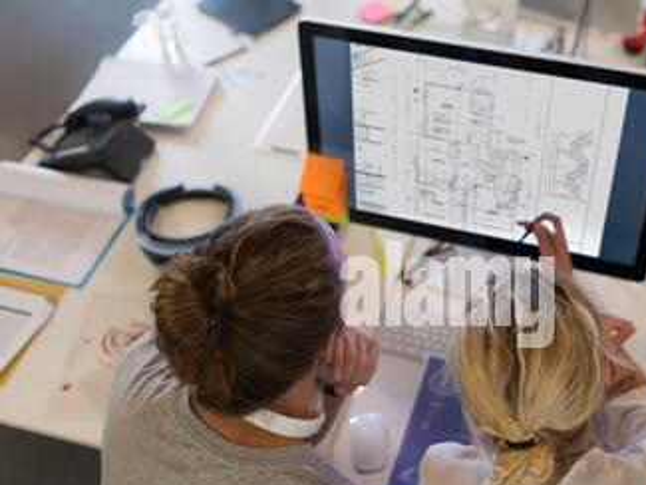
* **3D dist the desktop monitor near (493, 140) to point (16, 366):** 0.88 meters
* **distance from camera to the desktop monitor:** 1.87 meters
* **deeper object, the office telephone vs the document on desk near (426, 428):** the office telephone
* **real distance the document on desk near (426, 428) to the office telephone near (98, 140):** 0.85 meters
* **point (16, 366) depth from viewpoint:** 2.03 meters
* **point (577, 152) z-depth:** 1.84 meters
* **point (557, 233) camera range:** 1.93 meters
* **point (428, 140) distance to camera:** 1.90 meters
